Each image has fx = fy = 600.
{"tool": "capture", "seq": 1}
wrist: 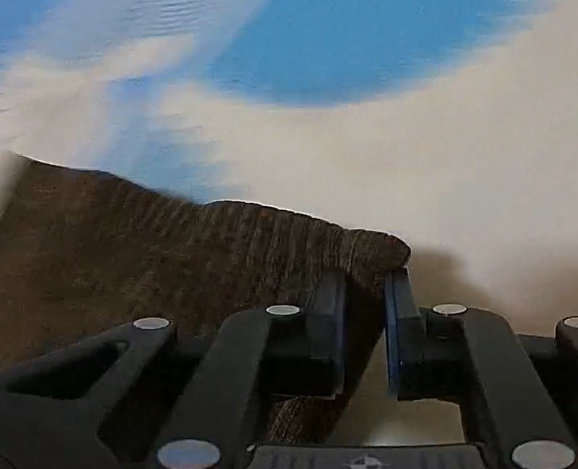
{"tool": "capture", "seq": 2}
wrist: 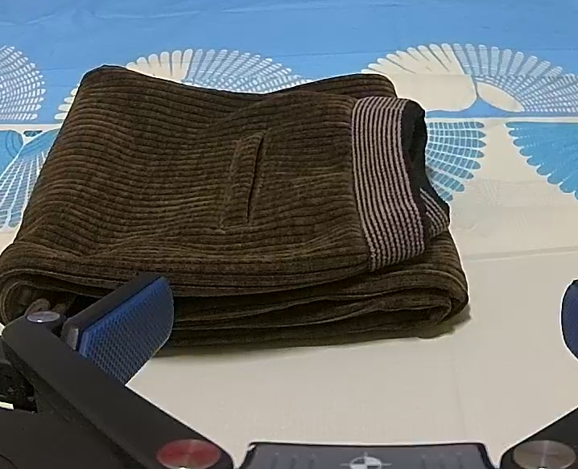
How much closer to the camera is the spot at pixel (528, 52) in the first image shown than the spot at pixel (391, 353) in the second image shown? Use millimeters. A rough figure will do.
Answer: 116 millimeters.
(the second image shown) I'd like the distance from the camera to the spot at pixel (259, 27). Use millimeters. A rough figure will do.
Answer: 734 millimeters.
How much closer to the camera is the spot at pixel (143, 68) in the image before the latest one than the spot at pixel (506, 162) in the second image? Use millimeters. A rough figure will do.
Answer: 155 millimeters.
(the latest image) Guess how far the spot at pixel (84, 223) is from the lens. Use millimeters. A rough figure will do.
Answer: 394 millimeters.
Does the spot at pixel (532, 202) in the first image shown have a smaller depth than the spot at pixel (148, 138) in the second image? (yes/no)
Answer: Yes.
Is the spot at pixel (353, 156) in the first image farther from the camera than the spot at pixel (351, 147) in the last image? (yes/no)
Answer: No.
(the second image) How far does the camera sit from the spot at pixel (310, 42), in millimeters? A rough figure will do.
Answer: 694 millimeters.
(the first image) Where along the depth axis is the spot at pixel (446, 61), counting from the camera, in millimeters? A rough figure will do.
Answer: 269 millimeters.
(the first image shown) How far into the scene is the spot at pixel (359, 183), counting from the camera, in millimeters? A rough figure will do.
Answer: 260 millimeters.
